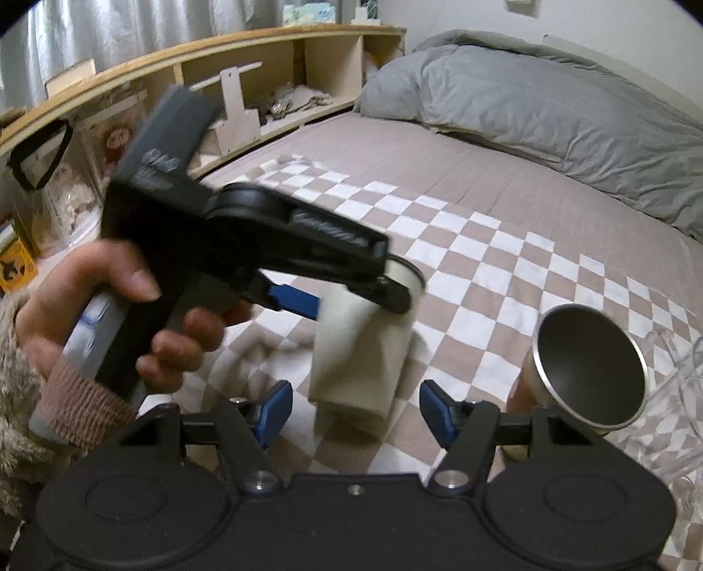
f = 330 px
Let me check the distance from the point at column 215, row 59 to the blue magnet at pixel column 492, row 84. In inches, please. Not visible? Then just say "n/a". n/a
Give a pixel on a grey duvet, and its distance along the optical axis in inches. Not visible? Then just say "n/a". column 548, row 101, 26.9 inches
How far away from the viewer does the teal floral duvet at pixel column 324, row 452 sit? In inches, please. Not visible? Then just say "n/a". n/a
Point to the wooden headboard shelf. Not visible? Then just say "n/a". column 248, row 77
